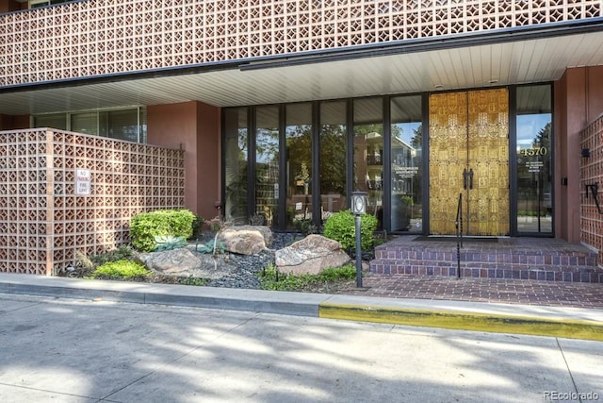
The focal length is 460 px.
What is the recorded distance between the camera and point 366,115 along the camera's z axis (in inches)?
482

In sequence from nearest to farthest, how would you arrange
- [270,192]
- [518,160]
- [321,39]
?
[321,39], [518,160], [270,192]

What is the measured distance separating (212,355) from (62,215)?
19.4 ft

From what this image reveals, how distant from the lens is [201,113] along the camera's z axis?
42.2 feet

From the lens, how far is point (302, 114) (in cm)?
1289

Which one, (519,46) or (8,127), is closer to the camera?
(519,46)

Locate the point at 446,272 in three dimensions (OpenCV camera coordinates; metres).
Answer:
(2.61, 1.27, 8.37)

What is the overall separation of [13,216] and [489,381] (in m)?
9.20

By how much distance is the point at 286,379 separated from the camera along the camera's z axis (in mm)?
4133

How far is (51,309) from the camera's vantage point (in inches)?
276

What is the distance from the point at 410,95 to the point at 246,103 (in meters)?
4.50

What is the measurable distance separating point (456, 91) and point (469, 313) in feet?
23.7

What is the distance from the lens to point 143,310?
685 cm

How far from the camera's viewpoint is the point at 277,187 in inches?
515

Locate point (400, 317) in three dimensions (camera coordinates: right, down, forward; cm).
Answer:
(127, 148, 592)

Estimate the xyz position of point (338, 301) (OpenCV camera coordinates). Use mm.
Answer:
(521, 1398, 6492)

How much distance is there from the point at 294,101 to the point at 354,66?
3636mm

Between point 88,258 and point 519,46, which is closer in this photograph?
point 519,46

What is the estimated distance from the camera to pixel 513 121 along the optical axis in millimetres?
10891

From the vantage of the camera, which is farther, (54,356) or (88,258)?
(88,258)

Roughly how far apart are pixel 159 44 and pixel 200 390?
8.48 metres

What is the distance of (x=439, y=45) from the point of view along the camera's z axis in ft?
26.6

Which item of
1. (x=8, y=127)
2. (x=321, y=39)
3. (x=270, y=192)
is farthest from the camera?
(x=8, y=127)
